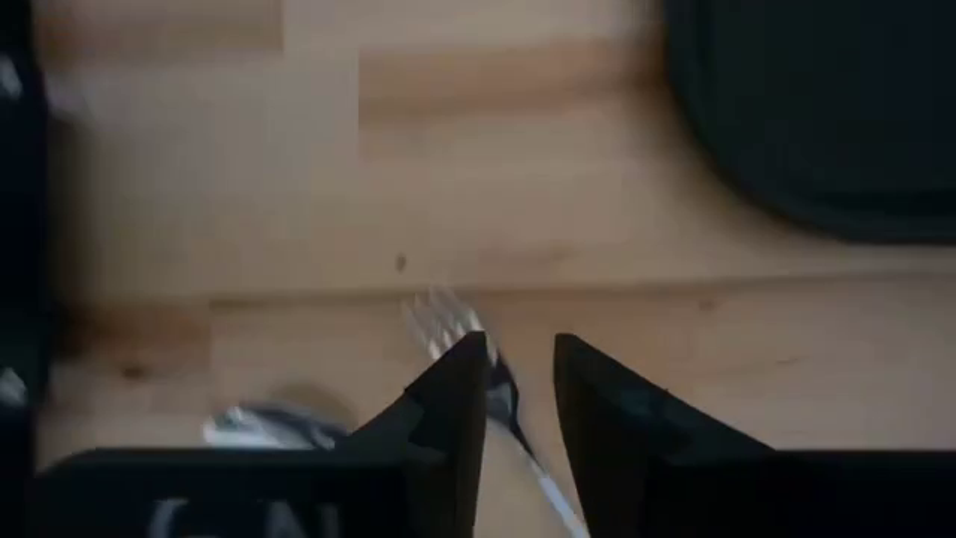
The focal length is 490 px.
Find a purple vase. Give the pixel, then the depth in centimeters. I can't tell, because I don't see any purple vase.
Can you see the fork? yes
